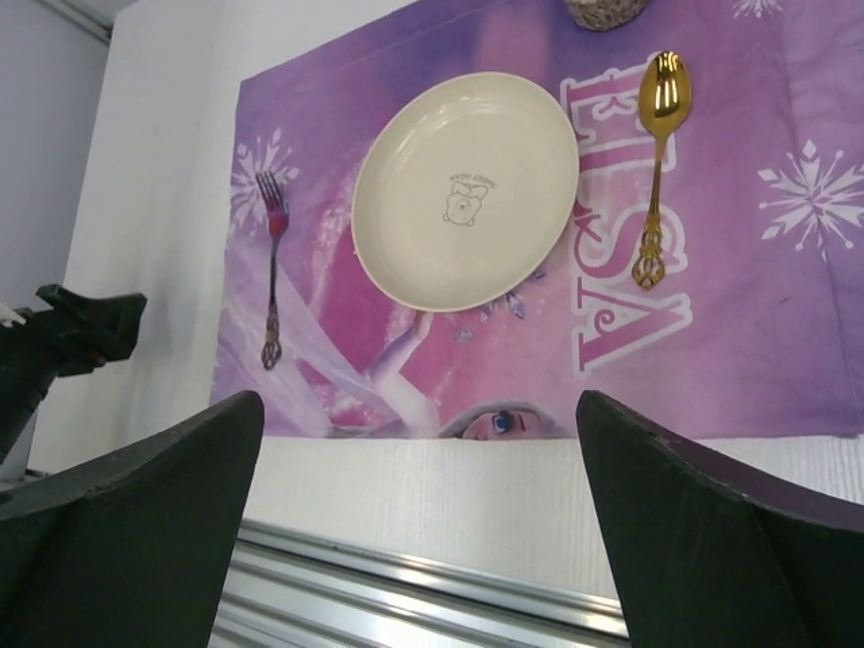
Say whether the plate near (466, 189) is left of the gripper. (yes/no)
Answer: No
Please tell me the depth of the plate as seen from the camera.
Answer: Around 17.2 in.
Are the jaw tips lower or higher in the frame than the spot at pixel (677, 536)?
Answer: Higher.
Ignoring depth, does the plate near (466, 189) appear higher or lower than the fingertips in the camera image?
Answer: Higher.
